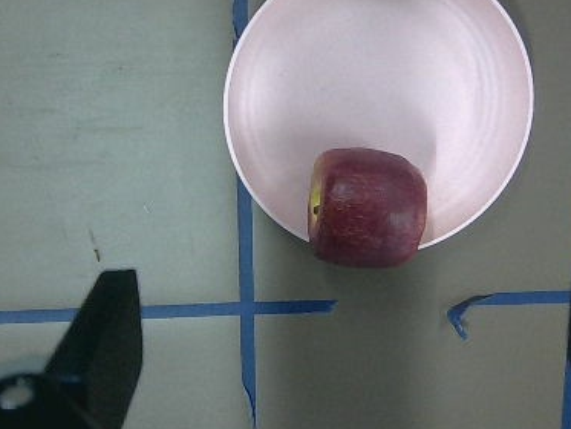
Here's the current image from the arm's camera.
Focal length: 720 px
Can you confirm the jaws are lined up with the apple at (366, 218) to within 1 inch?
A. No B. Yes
A.
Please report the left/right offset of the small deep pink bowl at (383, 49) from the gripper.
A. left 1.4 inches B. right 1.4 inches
B.
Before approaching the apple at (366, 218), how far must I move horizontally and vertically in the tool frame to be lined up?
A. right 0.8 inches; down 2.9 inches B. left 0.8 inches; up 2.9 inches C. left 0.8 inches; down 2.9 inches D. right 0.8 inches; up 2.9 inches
A.
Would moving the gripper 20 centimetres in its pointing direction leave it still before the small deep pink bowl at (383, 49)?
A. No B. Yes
B.
